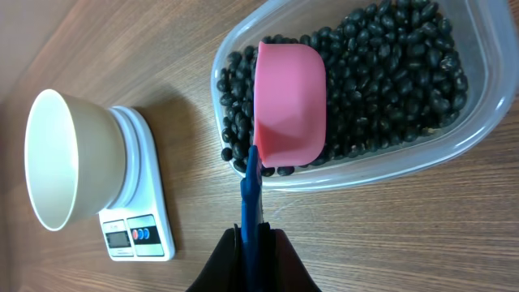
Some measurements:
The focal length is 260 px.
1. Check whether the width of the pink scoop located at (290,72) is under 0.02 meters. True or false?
false
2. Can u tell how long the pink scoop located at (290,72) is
0.065 meters
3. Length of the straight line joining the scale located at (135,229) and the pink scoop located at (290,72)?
0.322 meters
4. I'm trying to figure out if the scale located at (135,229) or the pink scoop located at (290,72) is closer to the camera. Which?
the pink scoop
